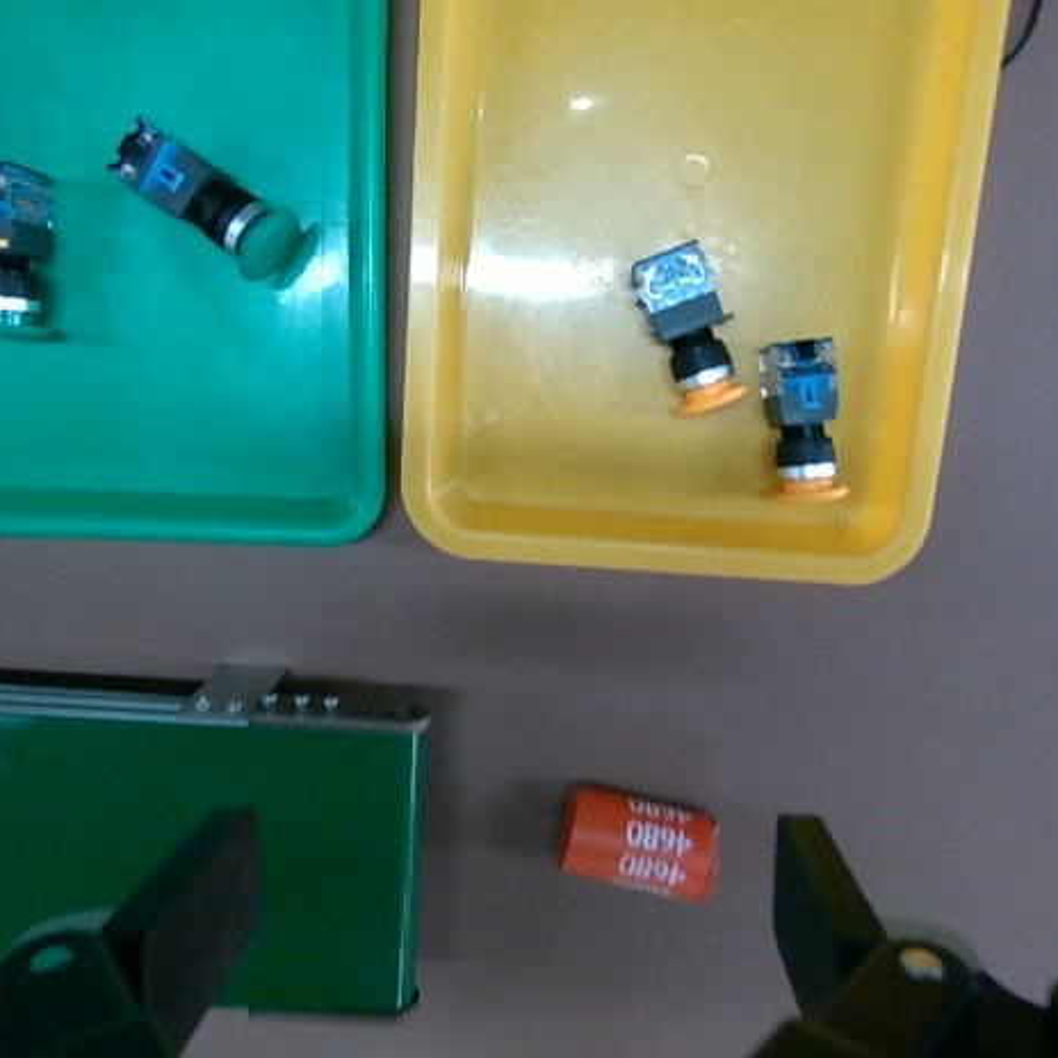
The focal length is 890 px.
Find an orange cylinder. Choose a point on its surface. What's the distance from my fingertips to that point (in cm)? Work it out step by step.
Where the fingertips would meet: pixel (524, 836), depth ≈ 16.4 cm
Orange cylinder: pixel (625, 840), depth ≈ 46.0 cm
Ahead = object depth - fingertip depth = 46.0 - 16.4 = 29.6 cm
Right of the fingertips ≈ 3.3 cm
Down from the fingertips ≈ 11.0 cm
Total distance = √(ahead² + right² + down²) = √(29.6² + 3.3² + 11.0²) = 31.7 cm
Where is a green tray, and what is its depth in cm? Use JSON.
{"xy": [199, 402], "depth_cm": 44.7}
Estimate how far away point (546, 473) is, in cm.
46.0
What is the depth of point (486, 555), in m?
0.441
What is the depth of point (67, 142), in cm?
42.1
